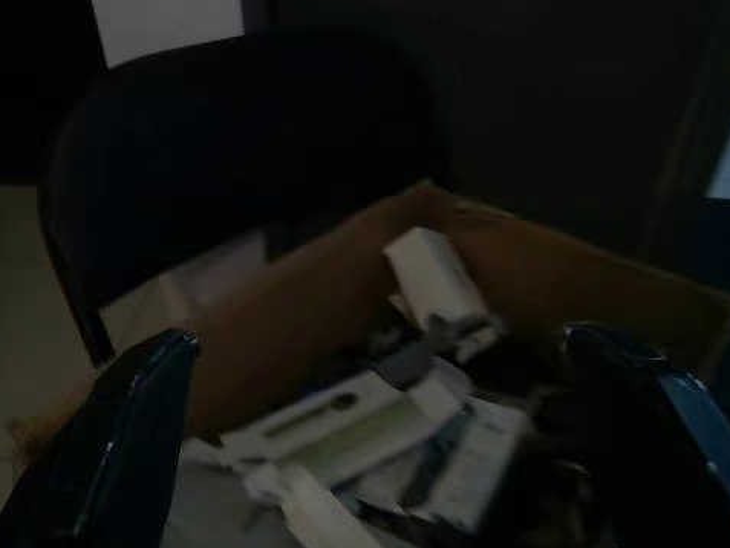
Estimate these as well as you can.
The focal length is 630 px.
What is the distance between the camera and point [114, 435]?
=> 7 cm.
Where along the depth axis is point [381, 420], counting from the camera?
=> 48 cm.
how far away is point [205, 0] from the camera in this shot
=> 59 cm.
